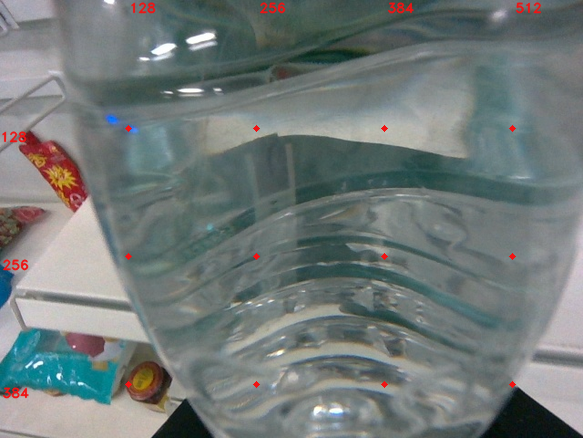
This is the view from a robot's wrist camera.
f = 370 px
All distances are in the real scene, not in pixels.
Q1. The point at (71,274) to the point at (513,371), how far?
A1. The distance is about 31.7 cm.

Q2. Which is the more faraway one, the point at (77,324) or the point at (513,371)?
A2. That would be the point at (77,324).

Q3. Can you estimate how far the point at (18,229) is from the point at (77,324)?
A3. approx 55.9 cm

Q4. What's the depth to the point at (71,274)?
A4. About 29.7 cm from the camera.

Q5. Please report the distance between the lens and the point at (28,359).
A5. Its depth is about 49.8 cm.

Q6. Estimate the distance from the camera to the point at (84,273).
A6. Looks like 29.5 cm.

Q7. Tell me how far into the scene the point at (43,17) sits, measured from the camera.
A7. 43.8 cm.

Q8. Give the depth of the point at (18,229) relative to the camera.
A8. It's 70.1 cm away.

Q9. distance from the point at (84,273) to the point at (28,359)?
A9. Approximately 31.7 cm.

